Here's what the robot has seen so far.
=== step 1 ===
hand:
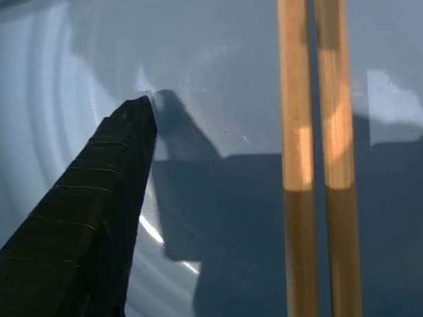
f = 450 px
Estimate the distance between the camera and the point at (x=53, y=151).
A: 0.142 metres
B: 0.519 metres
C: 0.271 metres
A: 0.142 metres
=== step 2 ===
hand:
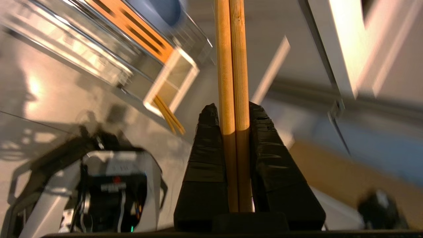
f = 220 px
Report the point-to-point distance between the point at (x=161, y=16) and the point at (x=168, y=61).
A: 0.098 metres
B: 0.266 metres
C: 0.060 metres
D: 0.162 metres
A: 0.098 metres
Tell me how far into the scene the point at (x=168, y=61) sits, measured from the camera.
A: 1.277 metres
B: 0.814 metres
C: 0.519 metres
C: 0.519 metres
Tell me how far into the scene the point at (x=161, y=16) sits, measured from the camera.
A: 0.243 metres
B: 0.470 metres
B: 0.470 metres
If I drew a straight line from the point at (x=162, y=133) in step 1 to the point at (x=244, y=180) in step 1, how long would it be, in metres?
0.029 metres
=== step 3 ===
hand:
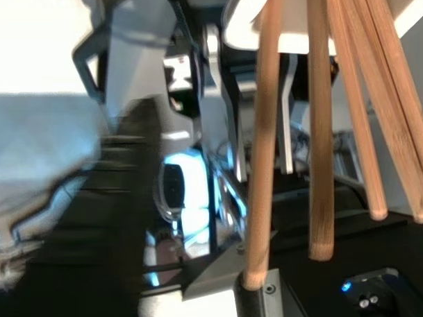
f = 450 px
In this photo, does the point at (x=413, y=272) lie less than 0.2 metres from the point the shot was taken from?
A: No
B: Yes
A: No
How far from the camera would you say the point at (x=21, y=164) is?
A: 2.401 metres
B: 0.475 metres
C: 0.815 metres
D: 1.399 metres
D: 1.399 metres
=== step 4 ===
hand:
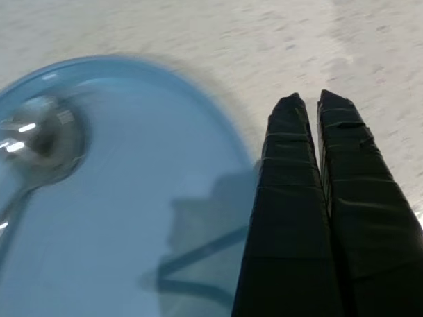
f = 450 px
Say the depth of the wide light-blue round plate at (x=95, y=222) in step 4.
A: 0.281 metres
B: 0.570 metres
A: 0.281 metres
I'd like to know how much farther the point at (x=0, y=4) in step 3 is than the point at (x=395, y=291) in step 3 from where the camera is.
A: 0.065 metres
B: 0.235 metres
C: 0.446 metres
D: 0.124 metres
C: 0.446 metres
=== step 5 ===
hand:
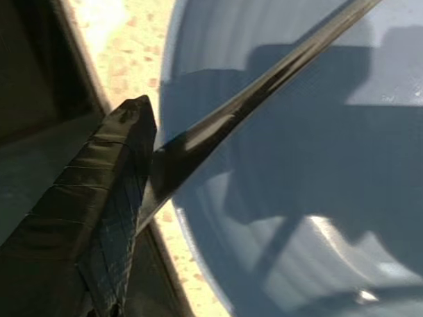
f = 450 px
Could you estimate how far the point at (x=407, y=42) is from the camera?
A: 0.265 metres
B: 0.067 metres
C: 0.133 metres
C: 0.133 metres
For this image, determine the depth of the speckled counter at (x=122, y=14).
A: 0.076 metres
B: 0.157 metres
B: 0.157 metres
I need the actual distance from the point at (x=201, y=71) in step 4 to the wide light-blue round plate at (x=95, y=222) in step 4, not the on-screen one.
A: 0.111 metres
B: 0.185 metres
A: 0.111 metres
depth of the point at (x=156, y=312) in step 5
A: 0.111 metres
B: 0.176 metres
B: 0.176 metres
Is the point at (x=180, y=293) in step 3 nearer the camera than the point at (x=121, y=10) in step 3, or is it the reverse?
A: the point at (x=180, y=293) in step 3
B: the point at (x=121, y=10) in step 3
A: the point at (x=180, y=293) in step 3
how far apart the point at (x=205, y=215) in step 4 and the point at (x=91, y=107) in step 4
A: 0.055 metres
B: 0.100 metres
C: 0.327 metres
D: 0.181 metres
B: 0.100 metres
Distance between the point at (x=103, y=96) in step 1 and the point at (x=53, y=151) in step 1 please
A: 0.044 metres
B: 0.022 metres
B: 0.022 metres
